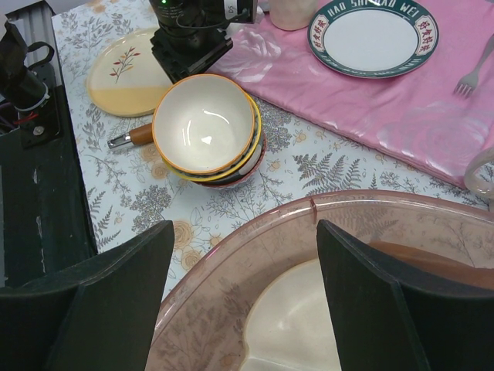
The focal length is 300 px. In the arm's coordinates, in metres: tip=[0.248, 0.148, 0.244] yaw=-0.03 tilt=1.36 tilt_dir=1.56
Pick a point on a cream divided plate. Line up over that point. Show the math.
Cream divided plate: at (289, 336)
Where the gripper would land: (266, 288)
Offset right in the picture ≈ 0.019 m
Offset up in the picture ≈ -0.041 m
Picture right, in the arm's axes = (cos(yaw), sin(yaw)) = (cos(-0.03), sin(-0.03)) = (1.000, -0.030)
Picture up, in the arm's axes = (-sin(yaw), cos(yaw)) = (0.030, 1.000)
Move = offset right × picture right + offset up × picture up = 0.019 × (1.000, -0.030) + (-0.041) × (0.030, 1.000) = (0.018, -0.042) m
Goal = tip + move = (0.248, 0.148) + (0.018, -0.042) = (0.266, 0.106) m
Length of the move = √(0.018² + (-0.042)²) = 0.046 m
Lined up before the move (within 0.02 m)? 0.046 ≥ 0.02, so no
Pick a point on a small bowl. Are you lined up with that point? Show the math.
Small bowl: at (204, 116)
Where the gripper would land: (266, 288)
Offset right in the picture ≈ -0.064 m
Offset up in the picture ≈ 0.187 m
Picture right, in the arm's axes = (cos(yaw), sin(yaw)) = (cos(-0.03), sin(-0.03)) = (1.000, -0.030)
Picture up, in the arm's axes = (-sin(yaw), cos(yaw)) = (0.030, 1.000)
Move = offset right × picture right + offset up × picture up = -0.064 × (1.000, -0.030) + 0.187 × (0.030, 1.000) = (-0.058, 0.189) m
Goal = tip + move = (0.248, 0.148) + (-0.058, 0.189) = (0.190, 0.337) m
Length of the move = √((-0.058)² + 0.189²) = 0.198 m
Lined up (within 0.02 m)? 0.198 ≥ 0.02, so no
